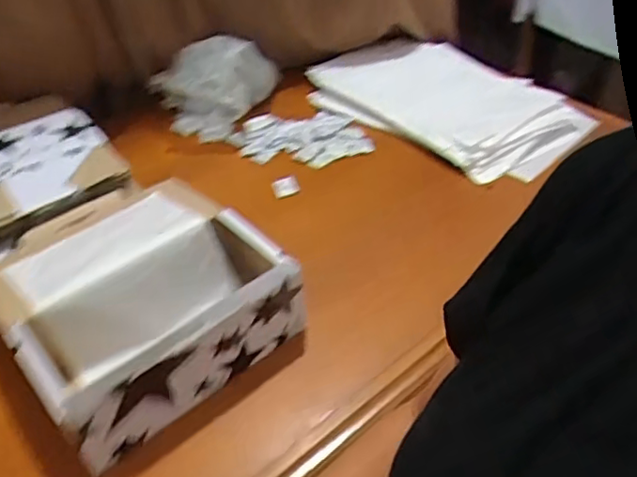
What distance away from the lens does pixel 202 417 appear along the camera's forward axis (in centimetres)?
68.2

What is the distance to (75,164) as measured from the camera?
933 millimetres

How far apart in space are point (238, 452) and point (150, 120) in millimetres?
717

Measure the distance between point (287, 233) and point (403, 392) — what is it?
0.995ft

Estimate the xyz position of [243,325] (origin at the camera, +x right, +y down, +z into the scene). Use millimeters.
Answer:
(-81, 95, 680)

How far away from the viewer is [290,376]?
716mm

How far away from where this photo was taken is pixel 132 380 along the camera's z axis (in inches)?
23.50

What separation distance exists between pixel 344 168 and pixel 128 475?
579 mm

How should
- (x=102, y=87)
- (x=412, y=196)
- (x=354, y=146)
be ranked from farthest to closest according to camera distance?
(x=102, y=87) → (x=354, y=146) → (x=412, y=196)

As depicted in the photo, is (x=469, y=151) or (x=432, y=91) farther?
(x=432, y=91)

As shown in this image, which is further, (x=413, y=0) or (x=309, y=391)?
(x=413, y=0)

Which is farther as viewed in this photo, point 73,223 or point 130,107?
point 130,107

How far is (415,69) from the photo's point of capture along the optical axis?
1214 millimetres

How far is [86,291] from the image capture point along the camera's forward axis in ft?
2.34

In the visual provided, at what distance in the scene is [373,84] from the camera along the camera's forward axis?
3.773 ft

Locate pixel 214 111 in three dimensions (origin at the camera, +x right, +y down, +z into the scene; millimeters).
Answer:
(-183, -225, 1100)

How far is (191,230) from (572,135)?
660 millimetres

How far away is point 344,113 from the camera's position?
44.60 inches

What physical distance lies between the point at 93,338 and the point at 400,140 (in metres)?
0.59

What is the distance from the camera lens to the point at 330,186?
990 mm

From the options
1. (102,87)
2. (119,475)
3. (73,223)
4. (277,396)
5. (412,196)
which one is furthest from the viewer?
(102,87)

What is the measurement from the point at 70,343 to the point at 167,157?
450 millimetres

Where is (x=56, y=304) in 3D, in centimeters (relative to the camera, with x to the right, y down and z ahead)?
(-29.1, 7.4, 69.4)
